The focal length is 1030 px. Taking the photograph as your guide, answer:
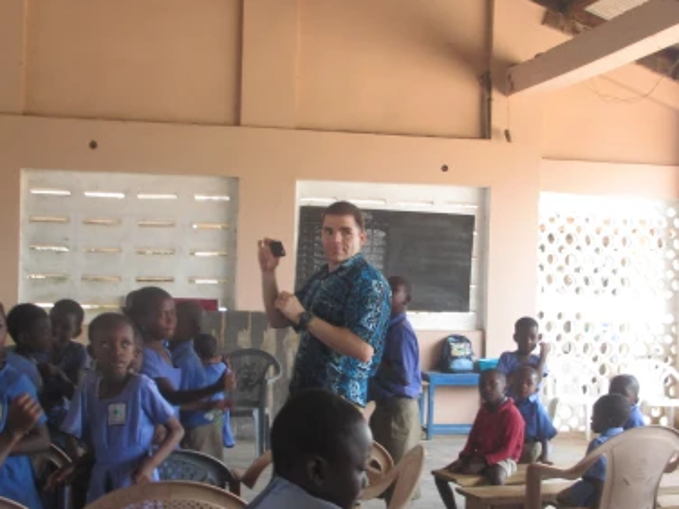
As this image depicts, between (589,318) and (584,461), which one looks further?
(589,318)

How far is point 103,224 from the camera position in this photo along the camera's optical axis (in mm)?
8769

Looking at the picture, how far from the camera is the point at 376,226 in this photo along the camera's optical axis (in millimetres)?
9113

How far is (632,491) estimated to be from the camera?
415cm

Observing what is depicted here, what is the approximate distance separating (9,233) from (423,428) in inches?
151

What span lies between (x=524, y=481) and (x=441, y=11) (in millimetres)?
5542

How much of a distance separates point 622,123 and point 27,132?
209 inches

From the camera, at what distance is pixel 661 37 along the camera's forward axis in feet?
23.2

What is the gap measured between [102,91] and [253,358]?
2.98 meters

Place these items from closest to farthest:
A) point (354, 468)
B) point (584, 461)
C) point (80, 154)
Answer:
point (354, 468) → point (584, 461) → point (80, 154)

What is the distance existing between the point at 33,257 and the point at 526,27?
15.7ft

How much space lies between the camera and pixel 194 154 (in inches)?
347

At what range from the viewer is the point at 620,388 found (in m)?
5.26

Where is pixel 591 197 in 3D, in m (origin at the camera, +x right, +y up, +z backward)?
(2.36, 0.53, -9.67)

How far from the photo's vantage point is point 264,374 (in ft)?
23.3

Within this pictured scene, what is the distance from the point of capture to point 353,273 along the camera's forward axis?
10.1ft

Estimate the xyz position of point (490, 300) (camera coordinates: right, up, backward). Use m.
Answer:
(1.35, -0.41, -9.19)

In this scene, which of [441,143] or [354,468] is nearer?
[354,468]

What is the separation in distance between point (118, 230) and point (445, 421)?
3305 millimetres

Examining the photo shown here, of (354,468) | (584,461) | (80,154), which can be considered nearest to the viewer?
(354,468)

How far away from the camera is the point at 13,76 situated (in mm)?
8604

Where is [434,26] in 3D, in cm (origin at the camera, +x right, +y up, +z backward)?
(85, 205, -938)

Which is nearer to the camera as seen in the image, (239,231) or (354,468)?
(354,468)
